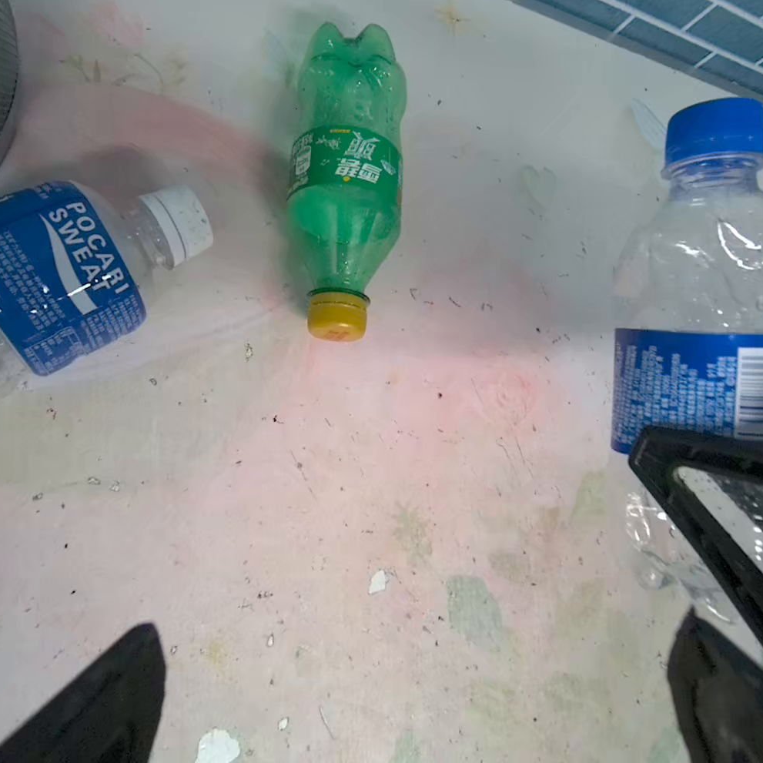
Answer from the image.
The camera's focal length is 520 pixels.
To close the horizontal gap between the Pocari Sweat bottle at pixel x=719, y=279 and the gripper by moving only the Pocari Sweat bottle at pixel x=719, y=279, should it be shifted right or left? Left
If the gripper closed right now aiming at the Pocari Sweat bottle at pixel x=719, y=279, on which side of the gripper, from the camera's view, would the Pocari Sweat bottle at pixel x=719, y=279 be left behind, left or right? Right
Suppose you skip the Pocari Sweat bottle at pixel x=719, y=279 except when it is nearer the camera than the green bottle at pixel x=344, y=199. Do you skip the Pocari Sweat bottle at pixel x=719, y=279? No
Suppose scene points in front of the lens get negative z values. Which object's z is the minimum of the two, the Pocari Sweat bottle at pixel x=719, y=279 or the green bottle at pixel x=344, y=199? The green bottle
